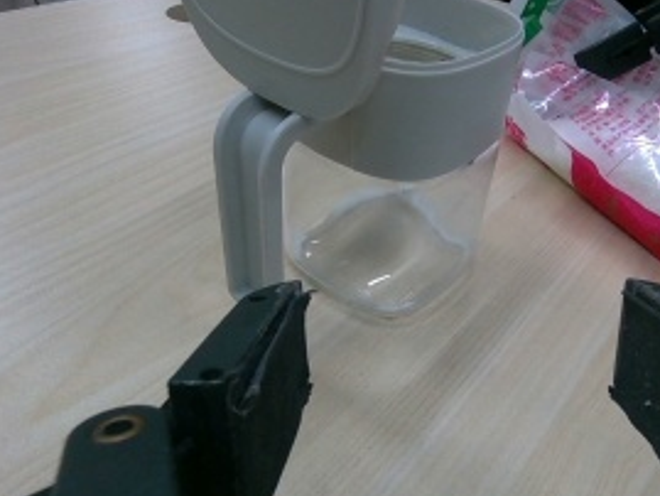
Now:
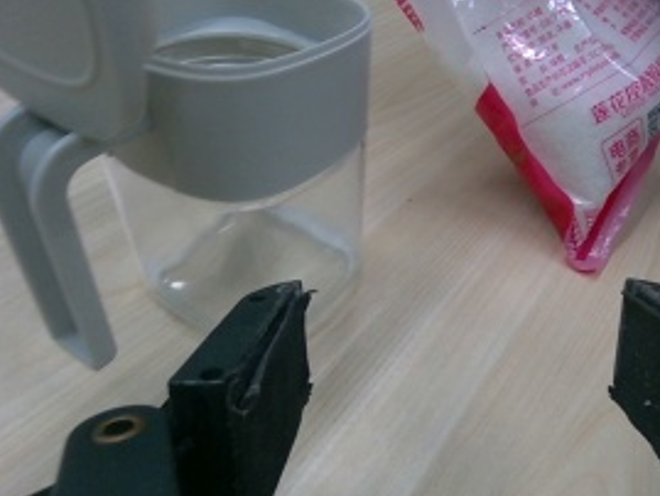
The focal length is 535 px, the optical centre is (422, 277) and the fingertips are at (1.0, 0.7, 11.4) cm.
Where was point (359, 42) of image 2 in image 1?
[510, 54]
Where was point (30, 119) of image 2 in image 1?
[257, 100]
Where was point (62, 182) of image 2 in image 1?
[282, 154]
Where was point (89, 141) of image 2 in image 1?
[308, 120]
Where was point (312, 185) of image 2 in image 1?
[447, 177]
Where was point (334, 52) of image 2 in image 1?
[490, 61]
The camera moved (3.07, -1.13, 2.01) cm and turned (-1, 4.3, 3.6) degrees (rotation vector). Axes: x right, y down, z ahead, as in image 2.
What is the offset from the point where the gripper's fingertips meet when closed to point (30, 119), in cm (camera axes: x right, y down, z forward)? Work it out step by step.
In image 1: (257, 100)
Lens distortion: small
Corrected for the turn = (257, 100) rotated by (1, -4.3, -3.6) degrees = (199, 97)
Shift in x = 199 - 30 = 169 px
Pixels from centre = 199 - 422 = -223 px
Depth = (focal length * move right - pixels from centre * move ahead) / shift = (535 * 3.07 - (-223) * 2.01) / 169 = (1642.45 - (-448.23)) / 169 = 2090.68 / 169 = 12.4 cm
Right of the camera = (x - centre x) * depth / focal length = (30 - 422) * 12.4 / 535 = -9.1 cm
Down from the camera = (y - centre y) * depth / focal length = (119 - 277) * 12.4 / 535 = -3.7 cm
Offset = (right, down, depth) - fingertips = (-9.1, -3.7, 12.4) - (1.0, 0.7, 11.4) = (-10.1, -4.4, 1.0) cm
Between the fingers? no
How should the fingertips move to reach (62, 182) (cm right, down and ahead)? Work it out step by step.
In image 1: (282, 154)
Lens distortion: small
Corrected for the turn = (282, 154) rotated by (1, -4.3, -3.6) degrees = (229, 152)
Shift in x = 229 - 62 = 167 px
Pixels from centre = 229 - 422 = -193 px
Depth = (focal length * move right - pixels from centre * move ahead) / shift = (535 * 3.07 - (-193) * 2.01) / 167 = (1642.45 - (-387.93)) / 167 = 2030.38 / 167 = 12.2 cm
Right of the camera = (x - centre x) * depth / focal length = (62 - 422) * 12.2 / 535 = -8.2 cm
Down from the camera = (y - centre y) * depth / focal length = (182 - 277) * 12.2 / 535 = -2.2 cm
Offset = (right, down, depth) - fingertips = (-8.2, -2.2, 12.2) - (1.0, 0.7, 11.4) = (-9.2, -2.9, 0.8) cm
Between the fingers? no
